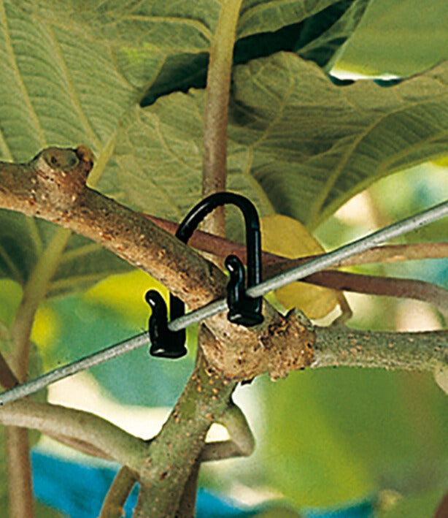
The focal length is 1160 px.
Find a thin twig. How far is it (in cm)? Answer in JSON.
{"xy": [190, 494], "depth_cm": 55.3}
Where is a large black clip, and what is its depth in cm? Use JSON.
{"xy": [234, 287], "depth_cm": 43.9}
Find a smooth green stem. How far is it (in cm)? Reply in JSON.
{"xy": [36, 299], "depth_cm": 67.7}
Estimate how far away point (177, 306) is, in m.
0.48
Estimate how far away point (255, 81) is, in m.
0.58
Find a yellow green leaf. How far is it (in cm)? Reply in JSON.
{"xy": [294, 248], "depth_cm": 60.5}
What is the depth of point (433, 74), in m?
0.55
